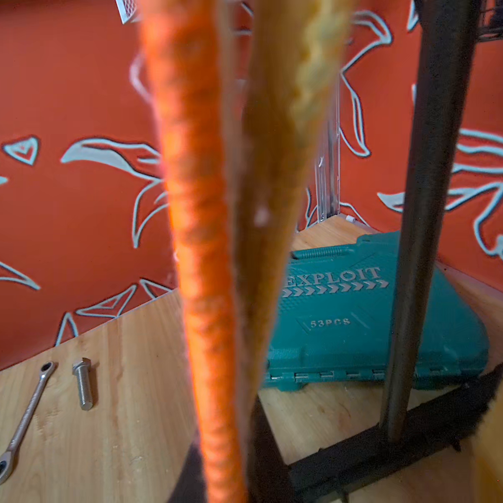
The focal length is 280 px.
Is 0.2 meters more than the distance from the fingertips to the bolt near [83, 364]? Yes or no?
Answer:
no
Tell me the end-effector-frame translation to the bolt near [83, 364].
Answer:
left by 200 millimeters; down by 211 millimeters; forward by 204 millimeters
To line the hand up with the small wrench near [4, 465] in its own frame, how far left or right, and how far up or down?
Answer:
left by 242 millimeters; down by 240 millimeters
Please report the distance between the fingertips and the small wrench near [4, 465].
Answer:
357 millimeters
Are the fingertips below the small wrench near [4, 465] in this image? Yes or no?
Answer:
no
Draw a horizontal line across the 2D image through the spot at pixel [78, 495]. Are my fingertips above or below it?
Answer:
above
